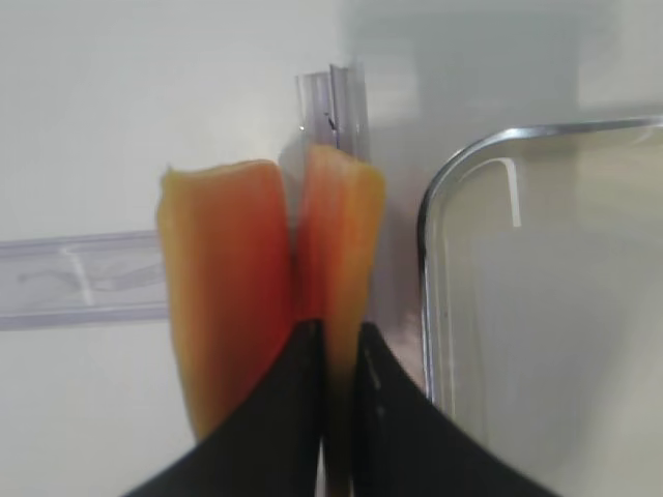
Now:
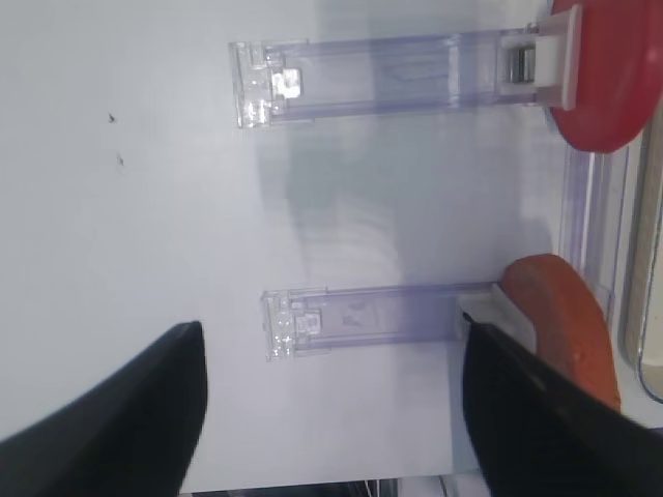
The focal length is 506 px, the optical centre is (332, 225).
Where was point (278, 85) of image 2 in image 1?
out of view
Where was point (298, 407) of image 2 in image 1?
out of view
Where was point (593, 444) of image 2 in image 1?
on the gripper
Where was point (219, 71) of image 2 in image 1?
out of view
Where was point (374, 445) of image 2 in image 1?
out of view
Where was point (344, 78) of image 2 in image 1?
out of view
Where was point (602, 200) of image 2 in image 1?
out of view
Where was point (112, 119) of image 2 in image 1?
out of view
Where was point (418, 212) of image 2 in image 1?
out of view
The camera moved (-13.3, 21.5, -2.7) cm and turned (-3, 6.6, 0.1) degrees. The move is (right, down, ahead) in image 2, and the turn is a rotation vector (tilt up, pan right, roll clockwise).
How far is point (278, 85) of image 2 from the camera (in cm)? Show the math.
Match in image 1: out of view, so can't triangulate
Depth by eye ~ 24.8 cm
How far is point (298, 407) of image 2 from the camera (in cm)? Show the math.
Match in image 1: out of view, so can't triangulate
Depth by eye ~ 30.0 cm
